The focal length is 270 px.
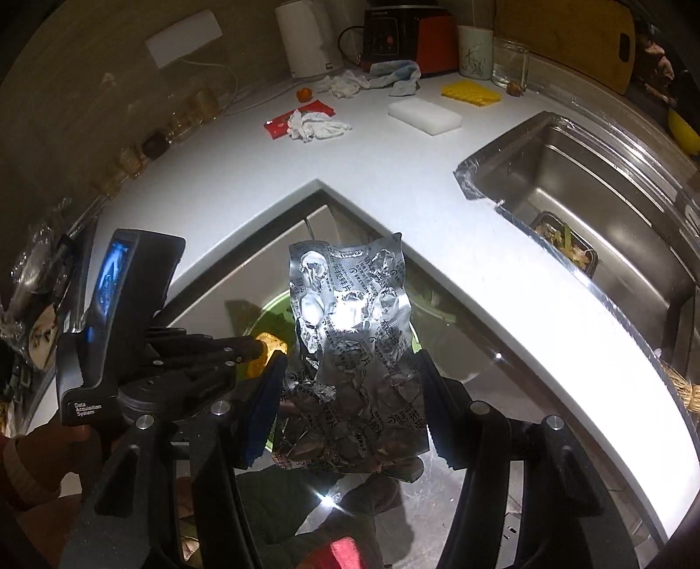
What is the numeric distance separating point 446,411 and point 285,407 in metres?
0.065

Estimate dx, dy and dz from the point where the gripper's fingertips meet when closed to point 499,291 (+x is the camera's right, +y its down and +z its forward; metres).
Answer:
(0.117, -0.035, 0.061)

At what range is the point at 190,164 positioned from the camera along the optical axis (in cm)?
41.7

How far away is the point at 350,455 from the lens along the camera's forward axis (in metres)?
0.091

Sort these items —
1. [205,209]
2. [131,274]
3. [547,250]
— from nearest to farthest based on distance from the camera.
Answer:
[131,274], [547,250], [205,209]

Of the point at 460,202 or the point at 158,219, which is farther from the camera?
the point at 158,219

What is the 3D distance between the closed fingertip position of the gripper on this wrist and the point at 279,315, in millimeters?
312

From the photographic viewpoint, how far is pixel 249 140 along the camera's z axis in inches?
15.86

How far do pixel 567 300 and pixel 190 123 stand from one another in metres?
0.825

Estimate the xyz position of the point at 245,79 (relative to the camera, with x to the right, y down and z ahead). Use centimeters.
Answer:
(-30.4, -61.1, 56.5)

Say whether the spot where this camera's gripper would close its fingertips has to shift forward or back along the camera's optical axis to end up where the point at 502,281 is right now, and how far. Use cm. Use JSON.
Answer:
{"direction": "forward", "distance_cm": 6.5}

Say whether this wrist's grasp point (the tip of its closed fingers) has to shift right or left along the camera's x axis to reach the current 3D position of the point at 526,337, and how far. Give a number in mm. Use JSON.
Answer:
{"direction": "right", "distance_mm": 131}

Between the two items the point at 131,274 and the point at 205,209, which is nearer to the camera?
the point at 131,274

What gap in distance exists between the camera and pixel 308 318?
12.7cm

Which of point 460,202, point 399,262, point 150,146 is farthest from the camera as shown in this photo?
point 150,146

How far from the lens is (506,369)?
226 mm

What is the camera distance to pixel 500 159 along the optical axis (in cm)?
29.2

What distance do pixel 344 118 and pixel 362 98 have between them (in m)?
0.097

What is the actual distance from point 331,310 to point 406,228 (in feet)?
0.455

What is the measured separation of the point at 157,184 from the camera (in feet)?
1.370

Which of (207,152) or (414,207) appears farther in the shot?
(207,152)

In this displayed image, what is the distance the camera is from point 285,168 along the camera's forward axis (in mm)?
322

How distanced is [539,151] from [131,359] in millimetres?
644

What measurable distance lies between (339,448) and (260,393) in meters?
0.038

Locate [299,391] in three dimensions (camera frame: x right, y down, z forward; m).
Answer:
(-0.021, 0.043, 0.106)

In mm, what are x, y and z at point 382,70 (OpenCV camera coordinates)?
(68, -457, 426)

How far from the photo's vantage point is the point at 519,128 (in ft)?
1.000
